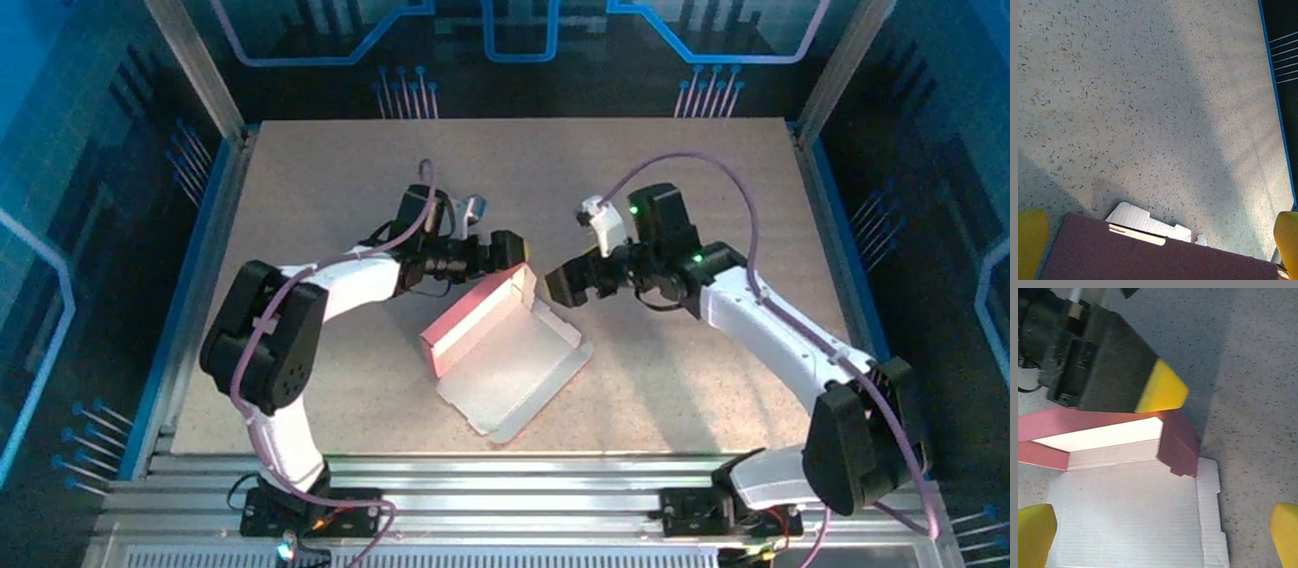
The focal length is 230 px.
Measured point to point, the pink wall at (1157,260) and the point at (1153,61) are nineteen centimetres apart.
From where the picture was taken, the point at (1020,191) is about thirteen centimetres away.
Between the point at (1197,102) and the point at (1099,37), the distance is fifteen centimetres.
